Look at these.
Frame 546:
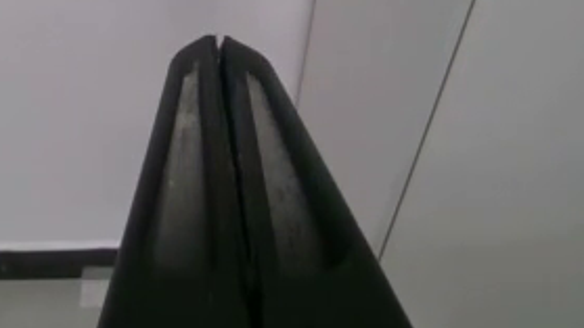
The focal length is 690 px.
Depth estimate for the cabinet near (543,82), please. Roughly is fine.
0.51 m
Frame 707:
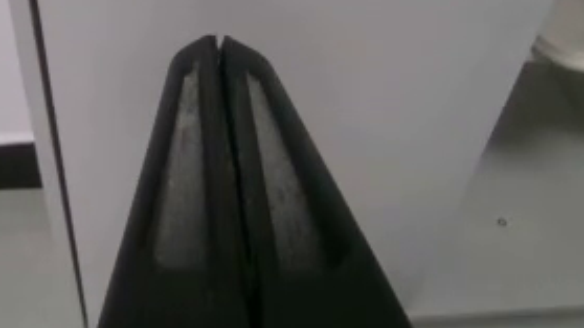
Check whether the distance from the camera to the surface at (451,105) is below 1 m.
Yes
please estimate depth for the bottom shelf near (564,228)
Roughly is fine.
0.74 m
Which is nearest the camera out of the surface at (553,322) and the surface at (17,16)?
The surface at (17,16)
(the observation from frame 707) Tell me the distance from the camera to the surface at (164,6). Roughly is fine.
0.33 m
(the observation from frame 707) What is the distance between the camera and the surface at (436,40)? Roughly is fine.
0.39 m
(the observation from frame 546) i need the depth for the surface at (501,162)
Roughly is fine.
0.58 m
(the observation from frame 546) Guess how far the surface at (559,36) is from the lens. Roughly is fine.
0.48 m
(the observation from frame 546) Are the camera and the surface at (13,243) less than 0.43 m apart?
No
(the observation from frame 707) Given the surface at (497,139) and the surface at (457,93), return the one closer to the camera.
The surface at (457,93)
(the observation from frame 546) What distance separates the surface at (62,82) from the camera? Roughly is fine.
0.85 m
